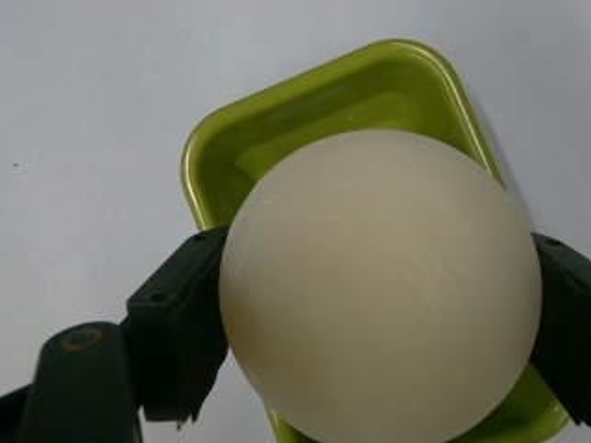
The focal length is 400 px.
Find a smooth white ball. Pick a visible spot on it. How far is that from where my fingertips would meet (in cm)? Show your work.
Where the fingertips would meet: at (361, 244), depth ≈ 11.2 cm
Smooth white ball: at (381, 290), depth ≈ 7.0 cm
Ahead = object depth − fingertip depth = 7.0 − 11.2 = -4.2 cm
Right of the fingertips ≈ 0.0 cm
Down from the fingertips ≈ 0.6 cm
Distance = √(ahead² + right² + down²) = √((-4.2)² + 0.0² + 0.6²) = 4.2 cm
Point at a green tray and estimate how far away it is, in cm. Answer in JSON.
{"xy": [388, 87], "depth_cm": 13.7}
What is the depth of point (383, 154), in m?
0.074
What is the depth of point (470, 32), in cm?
15.6
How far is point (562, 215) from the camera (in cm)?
15.0
